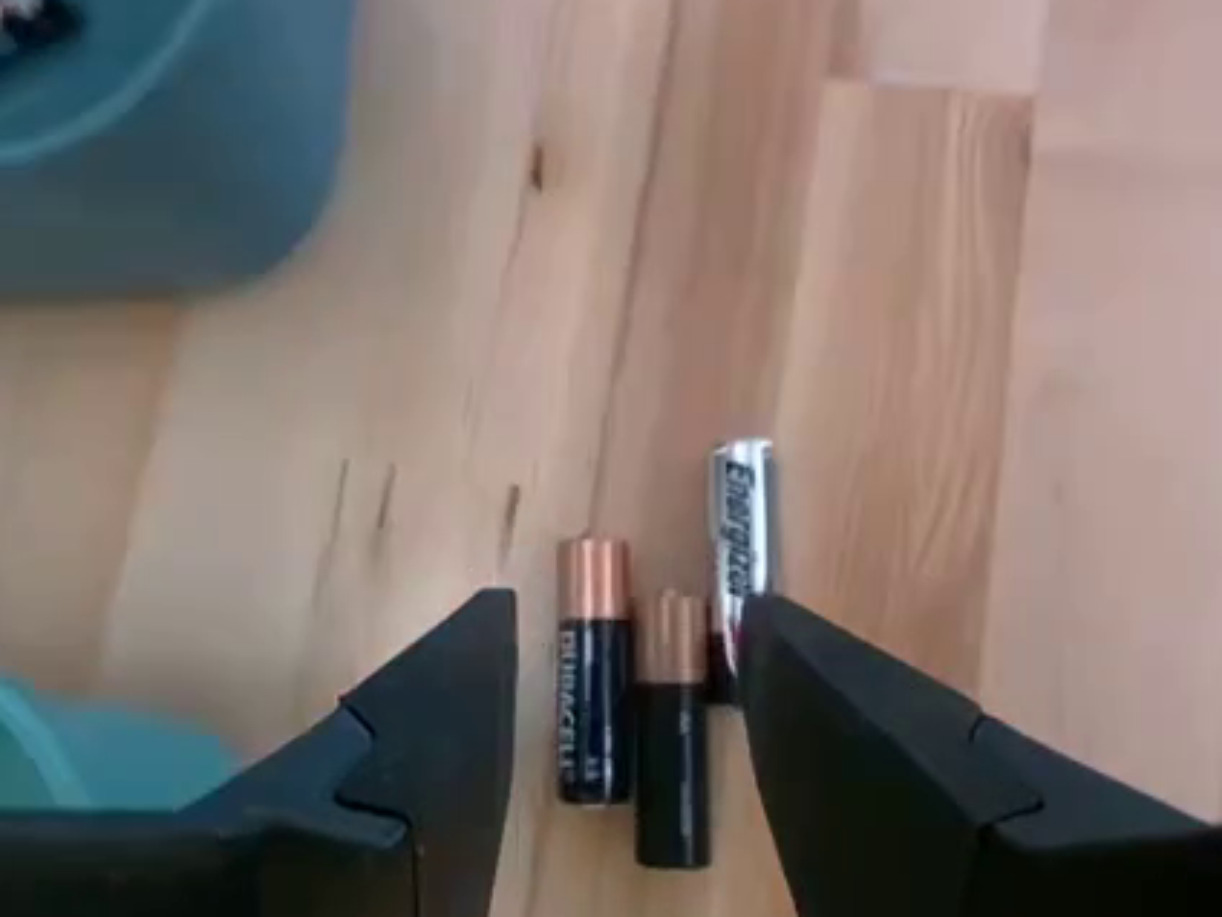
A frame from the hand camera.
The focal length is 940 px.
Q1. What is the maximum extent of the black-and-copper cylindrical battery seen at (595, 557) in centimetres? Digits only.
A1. 4.8

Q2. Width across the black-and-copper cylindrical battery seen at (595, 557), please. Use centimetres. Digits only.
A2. 1.4

